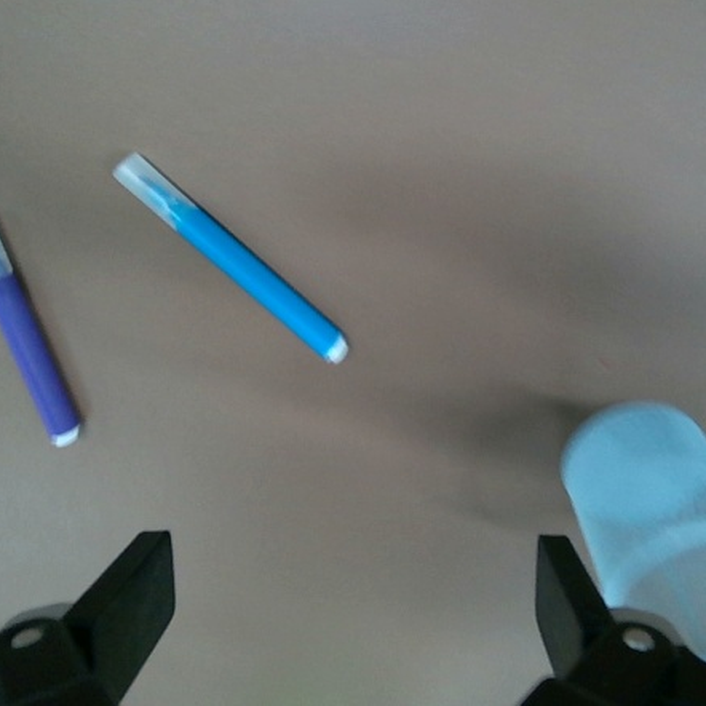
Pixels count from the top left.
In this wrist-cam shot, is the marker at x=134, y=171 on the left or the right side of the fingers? left
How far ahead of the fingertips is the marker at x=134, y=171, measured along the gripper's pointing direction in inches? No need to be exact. 5 inches
